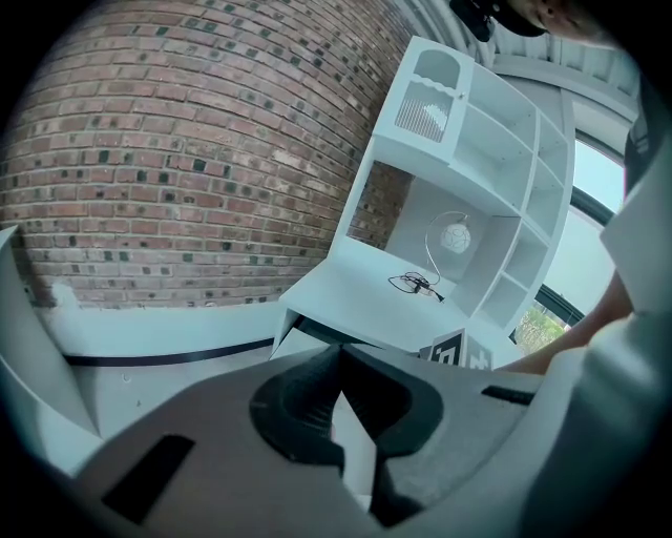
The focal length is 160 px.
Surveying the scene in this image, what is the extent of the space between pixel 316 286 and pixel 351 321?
13.6 centimetres

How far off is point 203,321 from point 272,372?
3.000 ft

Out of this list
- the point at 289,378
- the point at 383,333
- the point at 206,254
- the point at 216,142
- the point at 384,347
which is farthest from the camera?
the point at 206,254

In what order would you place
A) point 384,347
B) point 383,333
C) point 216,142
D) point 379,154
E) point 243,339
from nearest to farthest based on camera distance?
point 384,347 → point 383,333 → point 216,142 → point 379,154 → point 243,339

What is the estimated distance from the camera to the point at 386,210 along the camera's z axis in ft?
3.821

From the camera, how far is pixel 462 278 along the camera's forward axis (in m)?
0.758

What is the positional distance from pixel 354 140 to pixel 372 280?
28.85 inches

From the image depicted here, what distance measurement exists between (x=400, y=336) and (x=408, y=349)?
0.037 meters

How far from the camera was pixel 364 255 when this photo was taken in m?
0.837

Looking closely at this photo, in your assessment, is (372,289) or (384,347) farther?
(372,289)

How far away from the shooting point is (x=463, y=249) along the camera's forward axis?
588mm

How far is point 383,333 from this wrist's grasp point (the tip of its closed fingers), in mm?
248

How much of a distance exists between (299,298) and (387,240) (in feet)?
4.007

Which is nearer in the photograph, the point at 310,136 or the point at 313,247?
the point at 310,136

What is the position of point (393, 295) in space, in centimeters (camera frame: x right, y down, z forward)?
(19.8, 9.9, 54.4)

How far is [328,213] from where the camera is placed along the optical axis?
33.57 inches

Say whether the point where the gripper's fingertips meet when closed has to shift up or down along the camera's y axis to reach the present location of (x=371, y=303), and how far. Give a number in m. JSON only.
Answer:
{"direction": "down", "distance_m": 0.045}

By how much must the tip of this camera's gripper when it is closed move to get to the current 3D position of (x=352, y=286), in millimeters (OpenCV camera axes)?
(38, 4, 384)

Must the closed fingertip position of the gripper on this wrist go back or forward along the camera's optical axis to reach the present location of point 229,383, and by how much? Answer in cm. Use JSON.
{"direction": "back", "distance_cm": 6.0}

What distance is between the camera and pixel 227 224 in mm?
561

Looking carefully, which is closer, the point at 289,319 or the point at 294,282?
the point at 289,319

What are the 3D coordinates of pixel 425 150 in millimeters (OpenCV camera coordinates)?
(316, -421, 448)

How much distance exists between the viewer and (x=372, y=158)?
2.037 feet

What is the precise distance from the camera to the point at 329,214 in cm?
86.2

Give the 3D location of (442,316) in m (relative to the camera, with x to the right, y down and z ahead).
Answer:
(0.396, 0.184, 0.522)

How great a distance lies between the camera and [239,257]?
26.09 inches

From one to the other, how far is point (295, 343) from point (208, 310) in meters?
0.611
